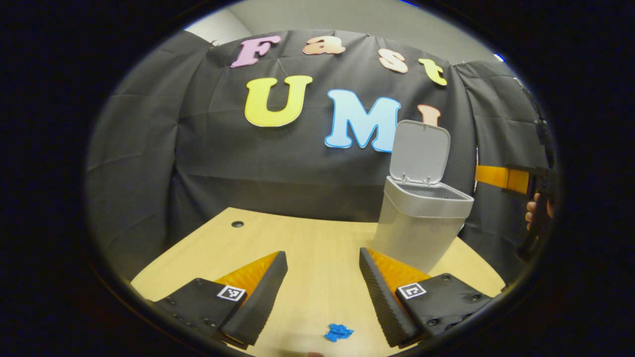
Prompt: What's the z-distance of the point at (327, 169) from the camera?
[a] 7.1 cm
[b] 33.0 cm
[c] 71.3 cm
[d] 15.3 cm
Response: c

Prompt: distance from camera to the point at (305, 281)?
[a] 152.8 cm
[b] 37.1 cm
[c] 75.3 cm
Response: b

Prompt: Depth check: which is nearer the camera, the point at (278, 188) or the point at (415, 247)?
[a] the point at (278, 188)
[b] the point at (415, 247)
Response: b

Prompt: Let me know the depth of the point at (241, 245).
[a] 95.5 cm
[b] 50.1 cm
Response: b

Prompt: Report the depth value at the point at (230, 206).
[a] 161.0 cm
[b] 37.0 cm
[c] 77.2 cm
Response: c

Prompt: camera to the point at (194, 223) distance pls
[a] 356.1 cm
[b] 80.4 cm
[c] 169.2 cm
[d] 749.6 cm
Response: b

